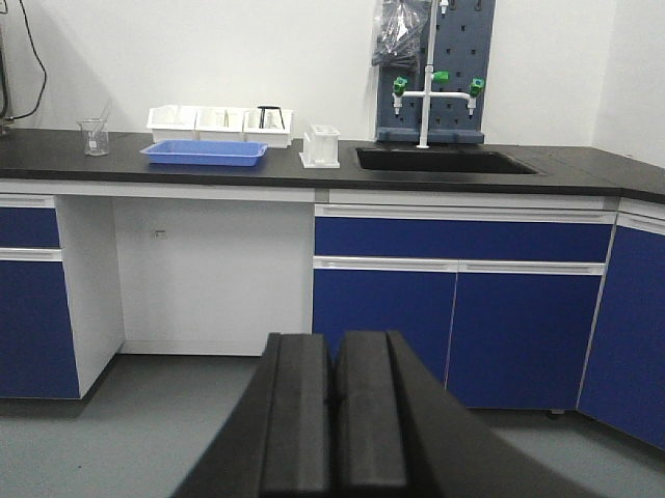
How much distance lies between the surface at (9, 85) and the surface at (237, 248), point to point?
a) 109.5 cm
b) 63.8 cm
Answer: a
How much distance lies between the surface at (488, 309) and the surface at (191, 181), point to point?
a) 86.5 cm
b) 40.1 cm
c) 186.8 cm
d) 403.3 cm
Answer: a
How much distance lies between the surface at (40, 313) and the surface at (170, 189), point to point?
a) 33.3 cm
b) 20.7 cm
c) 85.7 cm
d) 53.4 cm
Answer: d
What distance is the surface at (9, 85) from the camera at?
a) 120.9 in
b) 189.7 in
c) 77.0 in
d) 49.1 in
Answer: c
